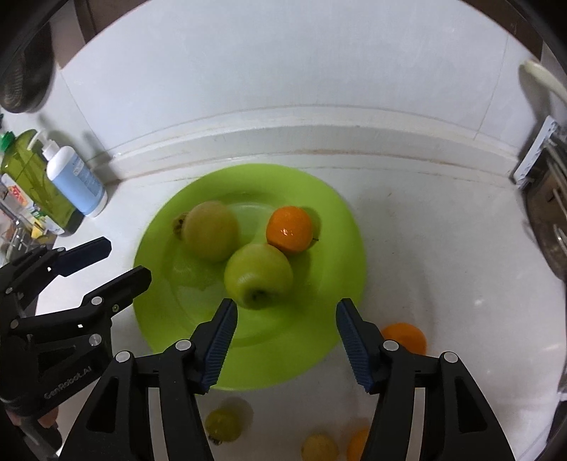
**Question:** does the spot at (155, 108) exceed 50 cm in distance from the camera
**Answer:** no

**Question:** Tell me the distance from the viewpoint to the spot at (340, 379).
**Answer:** 14.2 cm

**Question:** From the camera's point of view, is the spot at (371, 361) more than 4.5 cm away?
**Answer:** yes

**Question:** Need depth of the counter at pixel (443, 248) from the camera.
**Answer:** 18.5 cm

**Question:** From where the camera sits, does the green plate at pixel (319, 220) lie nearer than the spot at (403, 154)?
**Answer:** yes

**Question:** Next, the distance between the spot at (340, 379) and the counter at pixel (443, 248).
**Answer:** 16.2 cm

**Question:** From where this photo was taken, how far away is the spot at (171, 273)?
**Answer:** 19.2 cm

